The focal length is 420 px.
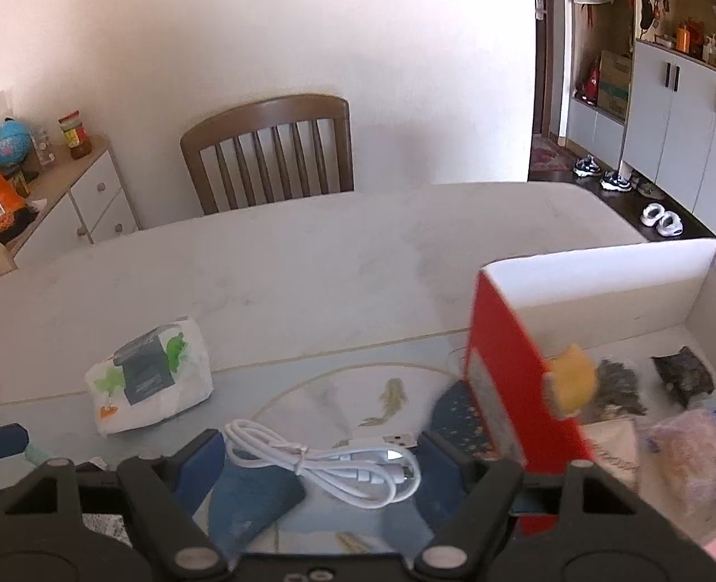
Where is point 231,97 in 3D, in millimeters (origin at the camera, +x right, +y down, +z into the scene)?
(-328, -535, 1022)

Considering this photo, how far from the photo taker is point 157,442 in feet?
0.969

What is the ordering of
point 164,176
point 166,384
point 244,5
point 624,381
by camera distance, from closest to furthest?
point 624,381, point 166,384, point 244,5, point 164,176

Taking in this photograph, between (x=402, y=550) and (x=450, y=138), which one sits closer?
(x=402, y=550)

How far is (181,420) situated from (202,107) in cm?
97.6

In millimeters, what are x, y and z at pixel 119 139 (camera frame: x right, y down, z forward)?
(-665, -458, 1015)

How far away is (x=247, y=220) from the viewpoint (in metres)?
0.556

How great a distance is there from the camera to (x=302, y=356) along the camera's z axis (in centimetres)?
35.9

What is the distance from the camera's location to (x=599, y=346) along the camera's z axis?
0.339 metres

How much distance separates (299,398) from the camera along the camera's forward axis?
0.325 metres

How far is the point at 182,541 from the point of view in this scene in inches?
2.13

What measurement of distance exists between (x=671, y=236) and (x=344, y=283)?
217.1 cm

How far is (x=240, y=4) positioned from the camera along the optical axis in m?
0.866

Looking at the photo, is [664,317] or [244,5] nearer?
[664,317]

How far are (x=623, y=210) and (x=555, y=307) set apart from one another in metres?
2.225

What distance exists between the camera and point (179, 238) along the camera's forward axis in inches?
21.27

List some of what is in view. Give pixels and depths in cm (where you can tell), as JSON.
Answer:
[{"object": "red box", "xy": [517, 382], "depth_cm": 22.9}, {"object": "coiled white USB cable", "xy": [325, 461]}, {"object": "side cabinet", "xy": [78, 195], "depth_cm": 82.1}, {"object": "wooden chair", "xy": [275, 114], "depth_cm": 101.3}, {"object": "pale table", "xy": [331, 247], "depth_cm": 48.6}]

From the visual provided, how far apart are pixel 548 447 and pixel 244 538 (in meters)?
0.197
